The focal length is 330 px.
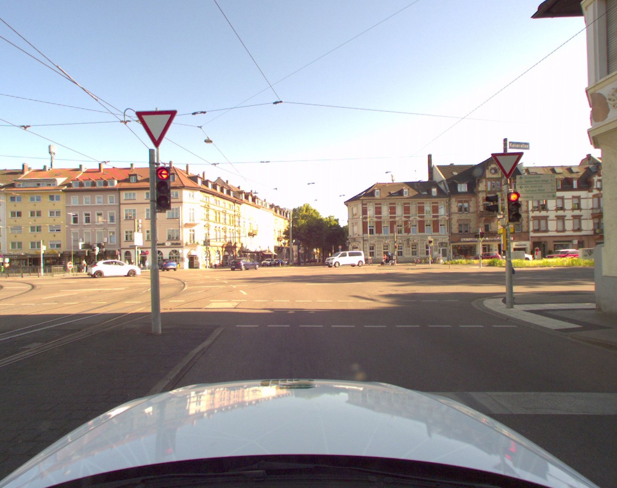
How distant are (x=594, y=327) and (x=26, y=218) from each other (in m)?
73.8

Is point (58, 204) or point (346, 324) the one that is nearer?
point (346, 324)

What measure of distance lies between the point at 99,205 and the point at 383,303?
199 ft

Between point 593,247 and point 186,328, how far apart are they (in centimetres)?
949

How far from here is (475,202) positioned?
197 feet

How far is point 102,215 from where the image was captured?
55.6 m

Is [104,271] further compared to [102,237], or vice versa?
[102,237]

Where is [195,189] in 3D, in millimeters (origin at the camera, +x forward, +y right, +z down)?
(58006, -20640, -9560)

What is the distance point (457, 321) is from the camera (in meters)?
7.64

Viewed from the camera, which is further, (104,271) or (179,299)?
(104,271)

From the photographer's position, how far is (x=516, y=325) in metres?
7.33

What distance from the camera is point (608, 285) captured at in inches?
314

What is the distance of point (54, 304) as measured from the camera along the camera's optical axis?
10.2 metres

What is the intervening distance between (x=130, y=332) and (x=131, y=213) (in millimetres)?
58019

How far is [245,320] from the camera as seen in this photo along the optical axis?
292 inches

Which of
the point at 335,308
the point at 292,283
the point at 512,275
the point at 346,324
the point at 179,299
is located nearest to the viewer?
the point at 346,324

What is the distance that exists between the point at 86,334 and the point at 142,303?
169 inches

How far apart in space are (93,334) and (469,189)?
64.0m

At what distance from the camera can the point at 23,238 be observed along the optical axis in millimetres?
54484

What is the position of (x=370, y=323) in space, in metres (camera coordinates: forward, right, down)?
(7.35, 1.34, 1.75)

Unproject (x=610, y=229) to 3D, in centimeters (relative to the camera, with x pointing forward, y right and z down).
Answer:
(800, 674, -30)

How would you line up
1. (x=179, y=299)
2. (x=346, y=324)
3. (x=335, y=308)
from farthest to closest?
(x=179, y=299) > (x=335, y=308) > (x=346, y=324)

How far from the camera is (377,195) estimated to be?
64443mm
